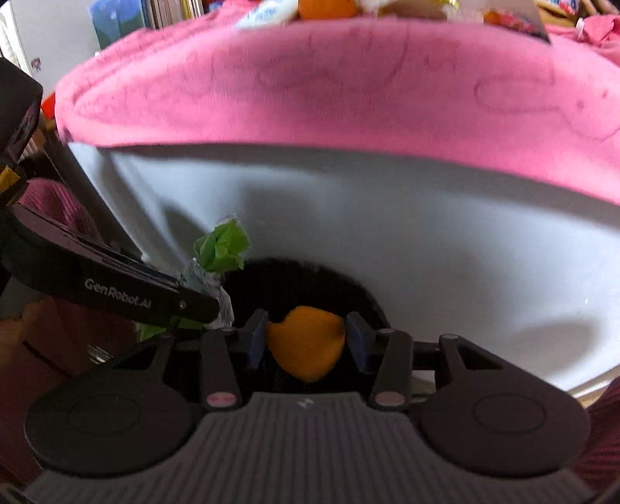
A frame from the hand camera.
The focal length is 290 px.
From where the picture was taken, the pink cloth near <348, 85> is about 5.9 inches away.
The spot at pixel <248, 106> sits 7.5 inches from the camera.
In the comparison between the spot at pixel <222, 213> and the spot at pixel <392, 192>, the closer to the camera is the spot at pixel <392, 192>.
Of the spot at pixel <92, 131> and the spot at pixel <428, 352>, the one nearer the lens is the spot at pixel <428, 352>.
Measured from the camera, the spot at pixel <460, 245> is 10.1 inches away.
